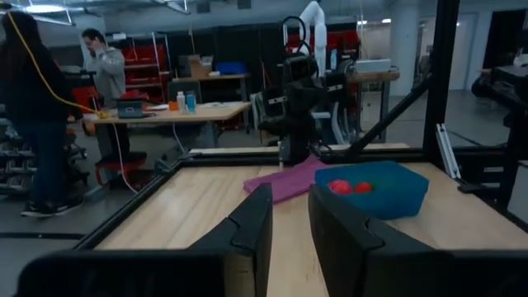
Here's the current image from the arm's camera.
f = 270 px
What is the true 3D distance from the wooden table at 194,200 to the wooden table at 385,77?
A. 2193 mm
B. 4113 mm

A

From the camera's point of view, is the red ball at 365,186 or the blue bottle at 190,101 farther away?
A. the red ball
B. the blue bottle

B

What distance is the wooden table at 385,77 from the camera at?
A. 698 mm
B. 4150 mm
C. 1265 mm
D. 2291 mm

D

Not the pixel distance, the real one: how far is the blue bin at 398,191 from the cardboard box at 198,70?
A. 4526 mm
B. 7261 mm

A

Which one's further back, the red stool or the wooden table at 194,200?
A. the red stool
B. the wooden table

A

